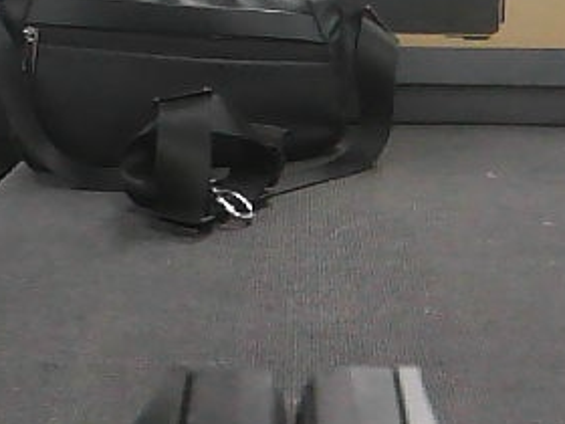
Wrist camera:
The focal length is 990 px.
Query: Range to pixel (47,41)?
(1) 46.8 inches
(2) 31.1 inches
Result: 2
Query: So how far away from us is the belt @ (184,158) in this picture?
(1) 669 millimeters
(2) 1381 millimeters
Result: 1
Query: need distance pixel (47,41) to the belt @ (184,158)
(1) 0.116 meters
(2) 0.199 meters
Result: 2
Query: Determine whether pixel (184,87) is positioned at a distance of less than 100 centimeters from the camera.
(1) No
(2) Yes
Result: 2
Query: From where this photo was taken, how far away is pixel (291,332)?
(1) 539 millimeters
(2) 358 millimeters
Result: 1
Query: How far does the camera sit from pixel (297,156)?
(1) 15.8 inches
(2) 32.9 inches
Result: 2
